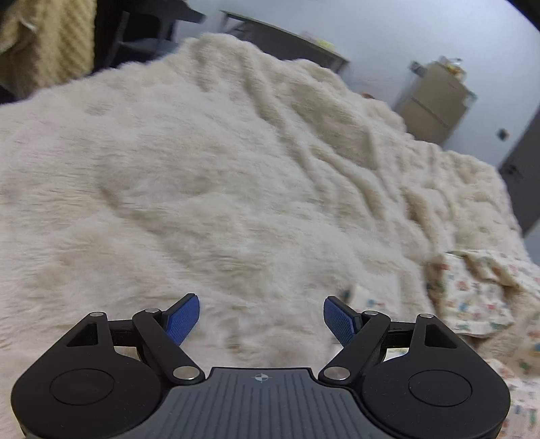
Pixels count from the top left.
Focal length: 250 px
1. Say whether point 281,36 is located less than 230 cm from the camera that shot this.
yes
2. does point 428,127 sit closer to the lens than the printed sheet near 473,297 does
no
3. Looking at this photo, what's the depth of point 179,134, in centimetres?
26.5
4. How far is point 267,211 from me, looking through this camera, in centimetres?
25.2
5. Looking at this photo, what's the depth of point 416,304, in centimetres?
24.6
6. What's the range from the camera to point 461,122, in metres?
1.386
